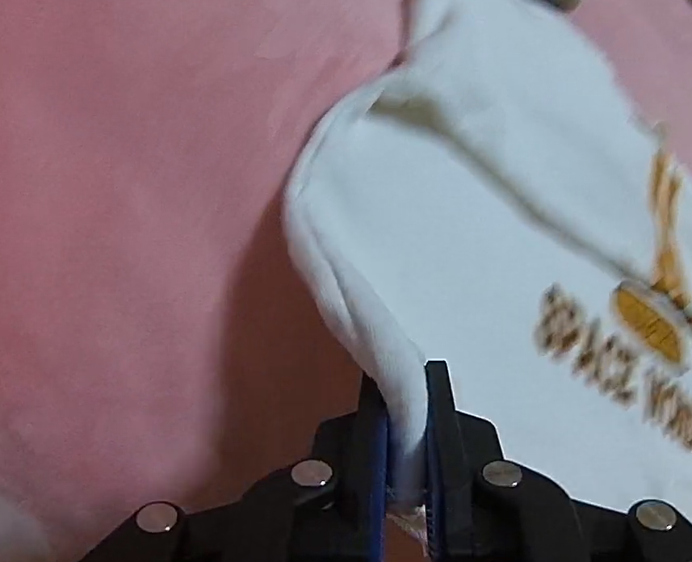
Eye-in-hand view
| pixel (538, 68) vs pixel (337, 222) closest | Pixel (337, 222). |
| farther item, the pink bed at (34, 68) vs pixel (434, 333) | Pixel (434, 333). |
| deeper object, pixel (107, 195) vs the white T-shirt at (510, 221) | The white T-shirt at (510, 221). |
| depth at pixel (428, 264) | 20.5 cm. |
